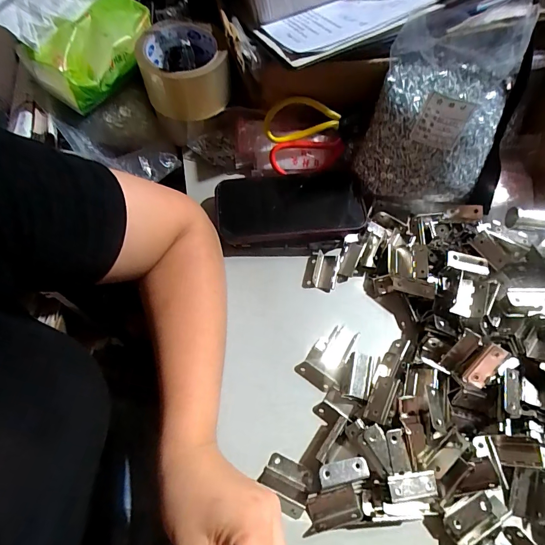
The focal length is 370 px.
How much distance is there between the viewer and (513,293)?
341mm

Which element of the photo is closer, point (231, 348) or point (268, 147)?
point (231, 348)

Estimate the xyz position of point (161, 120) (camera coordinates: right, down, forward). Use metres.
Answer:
(-0.138, -0.187, 0.462)

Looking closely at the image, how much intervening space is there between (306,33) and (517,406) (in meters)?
0.393

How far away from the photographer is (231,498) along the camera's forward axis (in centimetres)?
24.7

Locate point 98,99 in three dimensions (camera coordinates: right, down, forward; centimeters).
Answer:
(-19.5, -19.5, 41.9)

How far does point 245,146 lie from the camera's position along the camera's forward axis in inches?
17.70

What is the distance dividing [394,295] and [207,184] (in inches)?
9.84

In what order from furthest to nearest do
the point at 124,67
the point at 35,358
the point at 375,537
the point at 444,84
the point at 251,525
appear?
the point at 124,67
the point at 444,84
the point at 375,537
the point at 35,358
the point at 251,525

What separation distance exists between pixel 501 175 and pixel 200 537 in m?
0.448

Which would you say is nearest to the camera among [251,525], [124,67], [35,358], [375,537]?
[251,525]

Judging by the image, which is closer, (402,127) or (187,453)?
(187,453)

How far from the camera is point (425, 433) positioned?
12.89 inches

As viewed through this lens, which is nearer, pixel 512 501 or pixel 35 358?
pixel 35 358

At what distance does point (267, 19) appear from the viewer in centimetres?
39.4

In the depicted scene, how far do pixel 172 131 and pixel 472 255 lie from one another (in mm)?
376

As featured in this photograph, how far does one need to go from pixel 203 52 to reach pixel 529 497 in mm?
539

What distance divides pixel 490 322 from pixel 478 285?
0.039 metres

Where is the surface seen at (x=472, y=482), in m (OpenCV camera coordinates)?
(0.166, 0.173, 0.308)

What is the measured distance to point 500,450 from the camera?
330 mm

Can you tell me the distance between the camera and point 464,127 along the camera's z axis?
34.3cm

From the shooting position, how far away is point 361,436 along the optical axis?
31.6 cm

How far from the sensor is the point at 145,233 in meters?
0.317
